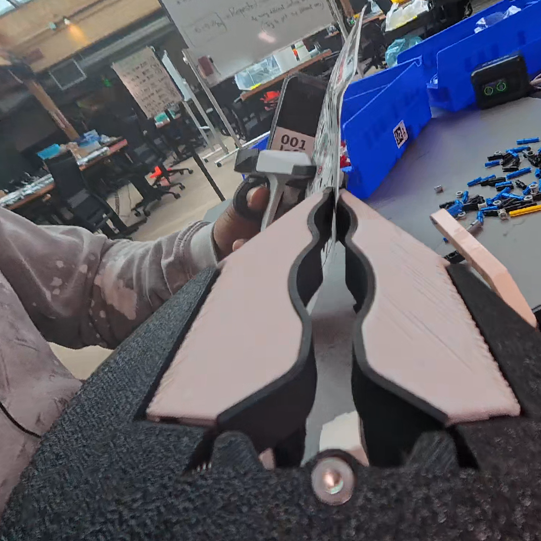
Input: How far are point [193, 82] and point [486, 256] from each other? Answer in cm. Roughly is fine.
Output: They're about 529 cm apart.
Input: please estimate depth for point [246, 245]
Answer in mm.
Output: 105 mm.
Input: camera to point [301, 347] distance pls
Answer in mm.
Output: The camera is 77 mm from point [301, 347].
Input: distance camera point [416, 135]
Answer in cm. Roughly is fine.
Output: Its depth is about 58 cm.
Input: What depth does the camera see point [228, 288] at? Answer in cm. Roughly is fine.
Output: About 9 cm from the camera.
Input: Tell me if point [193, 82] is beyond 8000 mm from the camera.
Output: No.
